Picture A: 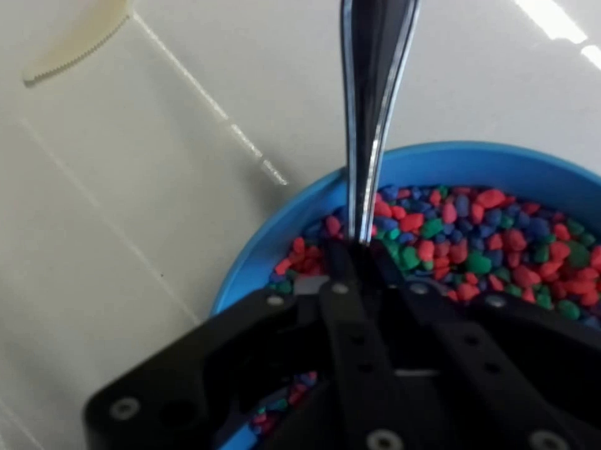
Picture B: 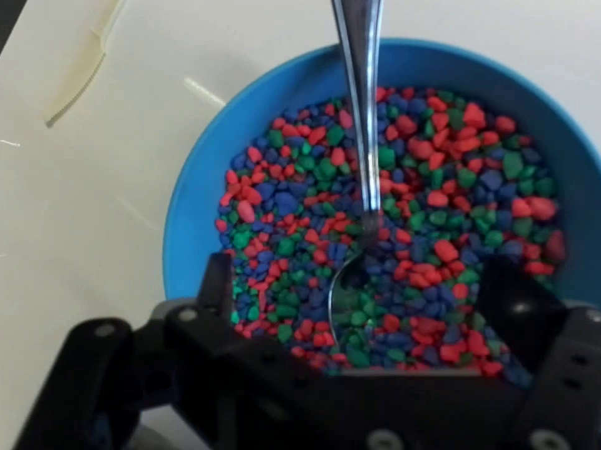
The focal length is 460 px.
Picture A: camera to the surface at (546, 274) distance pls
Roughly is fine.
Looks like 0.18 meters.
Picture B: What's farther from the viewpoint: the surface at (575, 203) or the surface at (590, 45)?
Farther: the surface at (590, 45)
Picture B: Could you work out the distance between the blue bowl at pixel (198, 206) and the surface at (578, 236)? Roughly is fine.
Around 0.15 meters.
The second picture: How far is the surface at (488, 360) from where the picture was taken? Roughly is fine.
I'd estimate 0.19 meters.
